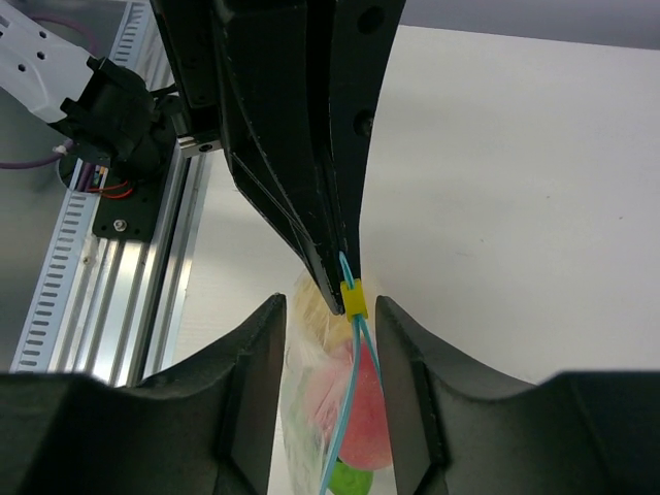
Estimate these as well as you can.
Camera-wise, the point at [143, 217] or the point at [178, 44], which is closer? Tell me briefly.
Going with the point at [178, 44].
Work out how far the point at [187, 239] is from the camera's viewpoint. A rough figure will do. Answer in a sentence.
It's roughly 48 centimeters from the lens.
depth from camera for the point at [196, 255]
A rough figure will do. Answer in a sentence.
I'd say 48 centimeters.
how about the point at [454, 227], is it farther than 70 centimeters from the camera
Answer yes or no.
No
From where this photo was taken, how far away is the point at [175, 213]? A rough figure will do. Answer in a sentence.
It's roughly 50 centimeters from the lens.
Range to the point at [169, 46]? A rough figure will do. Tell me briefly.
About 11 centimeters.
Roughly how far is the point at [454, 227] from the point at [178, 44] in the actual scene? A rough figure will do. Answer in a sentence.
It's about 42 centimeters.
